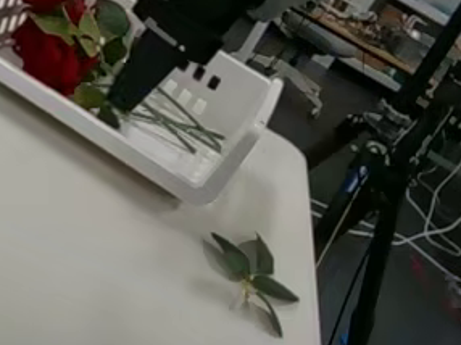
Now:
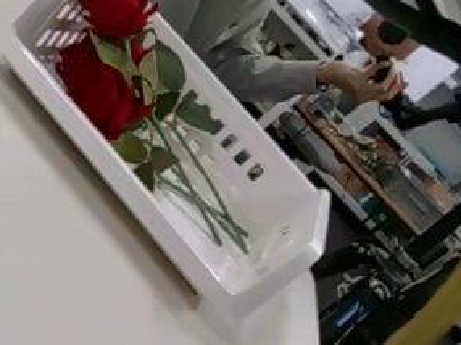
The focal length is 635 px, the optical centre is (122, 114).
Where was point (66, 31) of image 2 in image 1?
[13, 15]
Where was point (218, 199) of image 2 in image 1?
[187, 114]
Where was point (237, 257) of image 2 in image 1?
[213, 158]
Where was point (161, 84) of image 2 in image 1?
[109, 34]
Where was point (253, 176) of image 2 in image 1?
[213, 86]
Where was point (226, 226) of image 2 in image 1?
[198, 135]
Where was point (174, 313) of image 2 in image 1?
[155, 216]
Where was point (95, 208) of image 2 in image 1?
[70, 153]
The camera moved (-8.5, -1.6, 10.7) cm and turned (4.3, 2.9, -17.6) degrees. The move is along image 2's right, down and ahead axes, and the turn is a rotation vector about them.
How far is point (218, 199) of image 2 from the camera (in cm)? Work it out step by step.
Same point in image 1: (187, 114)
Lens distortion: small
Without the rotation = (187, 114) rotated by (-4.3, -2.9, 17.6) degrees = (145, 176)
Parallax in x = 145 - 218 = -73 px
Pixels from centre = 145 - 122 = 23 px
Depth = (focal length × move right - pixels from centre × move ahead) / parallax = (635 × (-8.5) - 23 × 10.7) / (-73) = (-5397.5 - 246.1) / (-73) = -5643.6 / (-73) = 77.3 cm
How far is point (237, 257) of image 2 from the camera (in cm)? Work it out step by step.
Same point in image 1: (213, 158)
Lens distortion: small
Without the rotation = (213, 158) rotated by (-4.3, -2.9, 17.6) degrees = (157, 226)
Parallax in x = 157 - 237 = -80 px
Pixels from centre = 157 - 122 = 35 px
Depth = (focal length × move right - pixels from centre × move ahead) / parallax = (635 × (-8.5) - 35 × 10.7) / (-80) = (-5397.5 - 374.5) / (-80) = -5772 / (-80) = 72.2 cm
